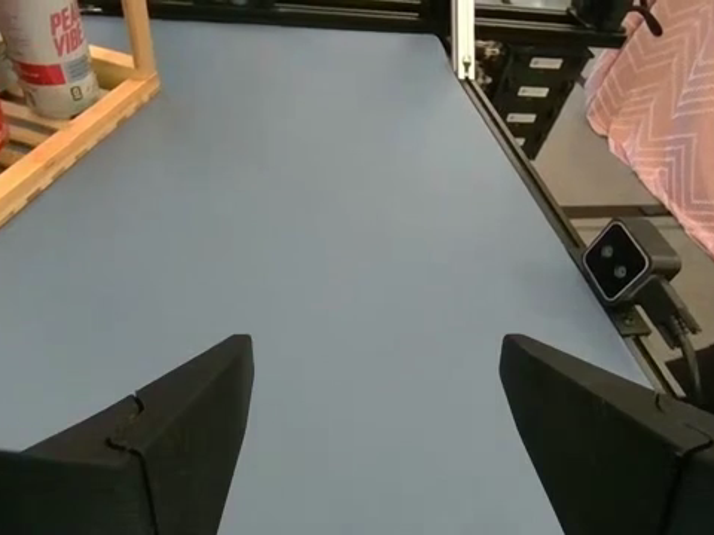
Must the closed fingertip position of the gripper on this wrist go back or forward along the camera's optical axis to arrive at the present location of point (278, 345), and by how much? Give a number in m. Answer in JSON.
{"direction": "forward", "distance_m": 0.170}

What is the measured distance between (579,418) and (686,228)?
7.971 feet

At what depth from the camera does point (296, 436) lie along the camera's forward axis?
24.6 centimetres

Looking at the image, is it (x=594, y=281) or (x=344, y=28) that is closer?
(x=594, y=281)

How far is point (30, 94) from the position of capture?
1.175 ft

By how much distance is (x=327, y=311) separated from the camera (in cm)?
30.2

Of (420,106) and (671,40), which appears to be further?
(671,40)

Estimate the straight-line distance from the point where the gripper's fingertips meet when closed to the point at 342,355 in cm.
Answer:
17.7

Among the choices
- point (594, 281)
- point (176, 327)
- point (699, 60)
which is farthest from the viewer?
point (699, 60)

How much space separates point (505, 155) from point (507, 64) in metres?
0.296

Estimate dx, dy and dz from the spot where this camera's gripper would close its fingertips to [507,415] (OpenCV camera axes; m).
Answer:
(0.081, 0.064, 0.166)

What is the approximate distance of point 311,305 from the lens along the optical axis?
303 millimetres

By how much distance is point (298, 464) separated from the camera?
23.7 cm

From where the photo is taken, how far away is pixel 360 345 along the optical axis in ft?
0.951

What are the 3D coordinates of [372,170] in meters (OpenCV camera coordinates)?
(0.012, -0.082, 0.407)

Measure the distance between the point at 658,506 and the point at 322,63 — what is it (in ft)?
1.717

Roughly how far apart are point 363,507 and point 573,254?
0.824 ft

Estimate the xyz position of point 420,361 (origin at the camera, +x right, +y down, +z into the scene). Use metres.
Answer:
(0.037, 0.057, 0.290)

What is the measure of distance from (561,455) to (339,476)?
0.569ft

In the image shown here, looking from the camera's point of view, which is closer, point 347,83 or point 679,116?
point 347,83

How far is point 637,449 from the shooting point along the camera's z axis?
2.64 inches

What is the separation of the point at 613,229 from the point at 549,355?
0.282 m

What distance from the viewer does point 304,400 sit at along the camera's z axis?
0.854 ft

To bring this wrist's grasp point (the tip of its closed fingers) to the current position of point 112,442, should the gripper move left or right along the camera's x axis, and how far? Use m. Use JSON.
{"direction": "left", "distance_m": 0.035}

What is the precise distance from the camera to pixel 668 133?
214.4 centimetres

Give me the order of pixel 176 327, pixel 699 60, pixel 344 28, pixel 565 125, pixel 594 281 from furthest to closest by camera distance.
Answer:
pixel 565 125
pixel 699 60
pixel 344 28
pixel 594 281
pixel 176 327

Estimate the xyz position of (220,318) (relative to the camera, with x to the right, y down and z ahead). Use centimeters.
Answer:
(-8.2, 3.1, 28.5)
